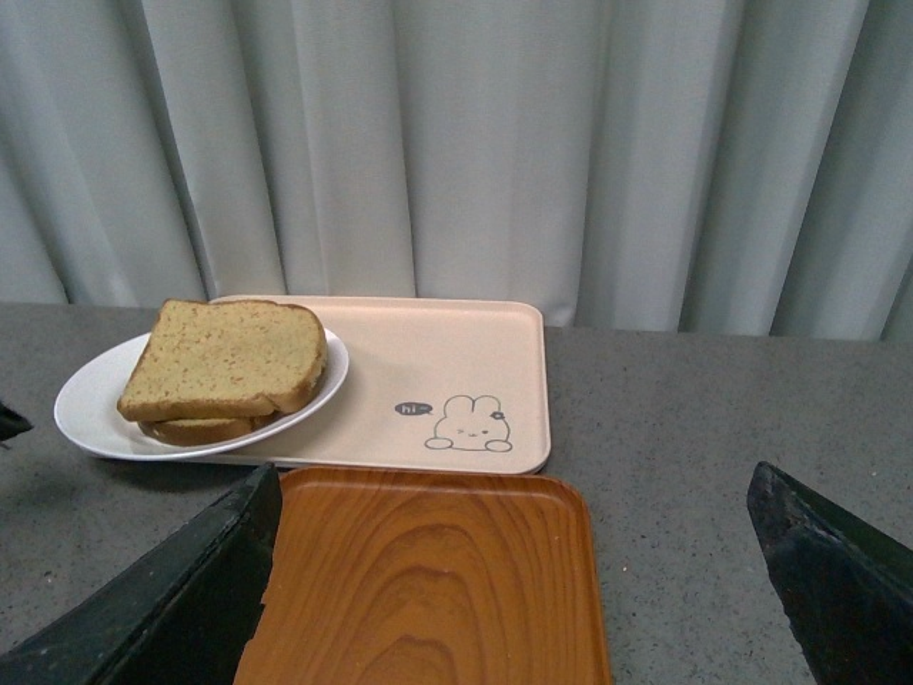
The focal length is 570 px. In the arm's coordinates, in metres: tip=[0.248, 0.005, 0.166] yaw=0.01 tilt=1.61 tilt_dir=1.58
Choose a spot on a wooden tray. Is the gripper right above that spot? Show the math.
Wooden tray: at (414, 577)
Where the gripper would land: below the picture
Offset right in the picture ≈ -0.041 m
Offset up in the picture ≈ 0.165 m
Picture right, in the arm's axes = (cos(yaw), sin(yaw)) = (cos(0.01), sin(0.01)) = (1.000, 0.010)
Picture up, in the arm's axes = (-sin(yaw), cos(yaw)) = (-0.010, 1.000)
Move = offset right × picture right + offset up × picture up = -0.041 × (1.000, 0.010) + 0.165 × (-0.010, 1.000) = (-0.043, 0.165) m
Target = tip + move = (0.248, 0.005) + (-0.043, 0.165) = (0.205, 0.170) m
Length of the move = √((-0.043)² + 0.165²) = 0.171 m
Lined up (within 0.02 m)? 0.171 ≥ 0.02, so no
